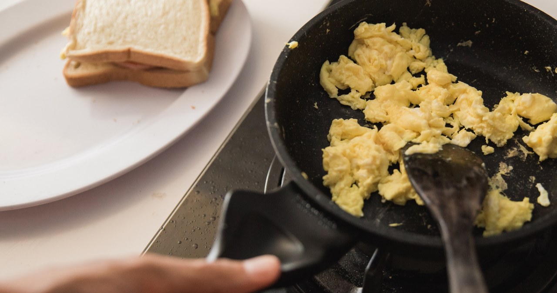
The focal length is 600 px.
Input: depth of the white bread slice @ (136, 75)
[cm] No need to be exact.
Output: 48 centimeters.
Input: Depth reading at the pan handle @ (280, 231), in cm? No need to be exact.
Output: 31 centimeters.
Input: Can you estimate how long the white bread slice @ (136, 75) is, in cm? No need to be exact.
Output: 12 centimeters.
